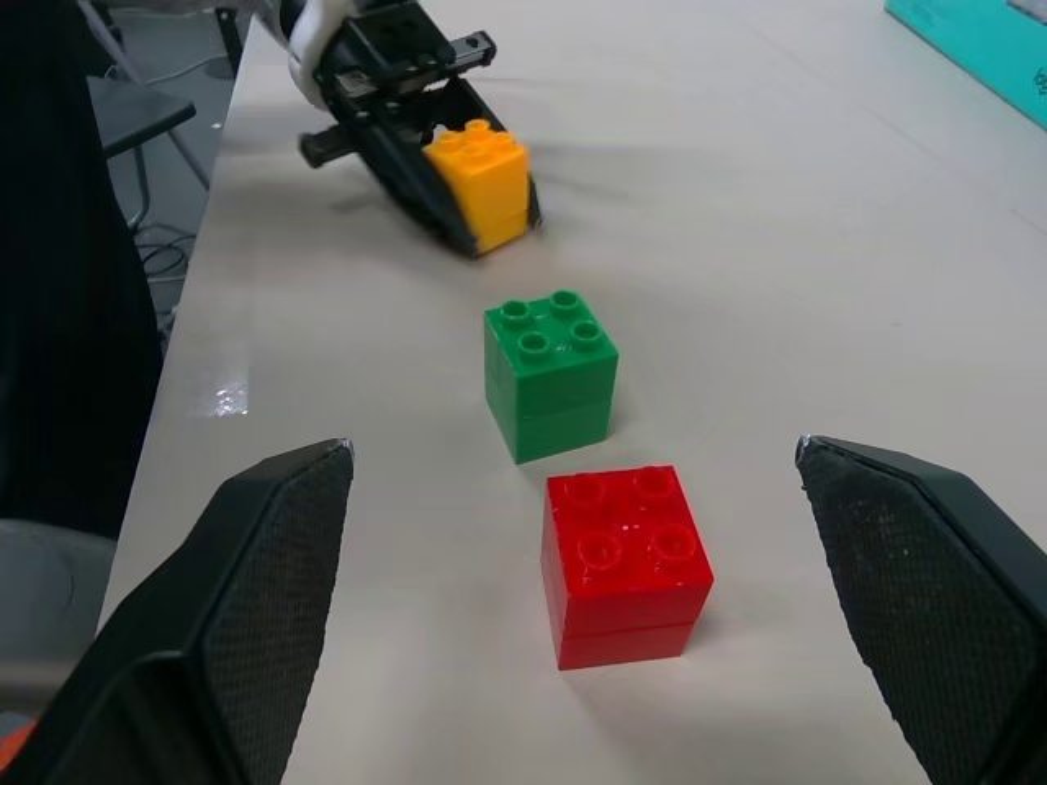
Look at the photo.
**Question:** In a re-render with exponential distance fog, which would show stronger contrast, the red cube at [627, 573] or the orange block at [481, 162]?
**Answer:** The red cube.

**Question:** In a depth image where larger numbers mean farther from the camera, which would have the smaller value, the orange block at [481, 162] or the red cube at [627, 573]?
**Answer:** The red cube.

